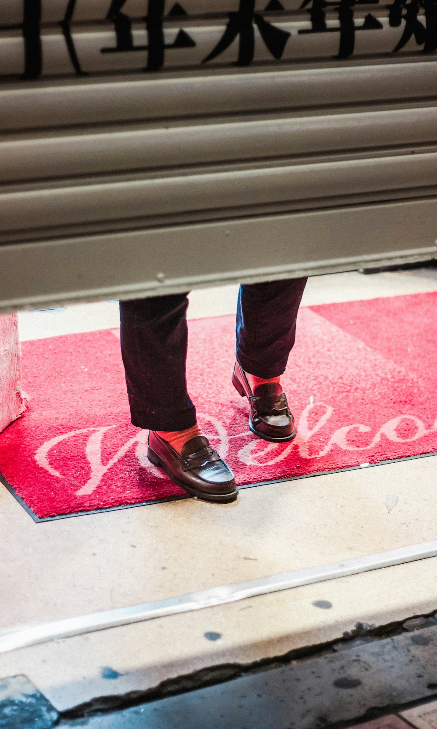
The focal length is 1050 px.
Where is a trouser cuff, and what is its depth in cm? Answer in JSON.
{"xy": [163, 418], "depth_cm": 237.3}
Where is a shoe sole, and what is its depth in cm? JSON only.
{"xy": [187, 488], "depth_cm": 240.5}
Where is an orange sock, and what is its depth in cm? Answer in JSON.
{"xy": [179, 437], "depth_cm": 241.4}
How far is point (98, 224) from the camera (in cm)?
170.3
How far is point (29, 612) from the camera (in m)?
2.032
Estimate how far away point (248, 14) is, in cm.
170.5
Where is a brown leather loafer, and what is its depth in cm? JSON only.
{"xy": [194, 468], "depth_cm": 239.8}
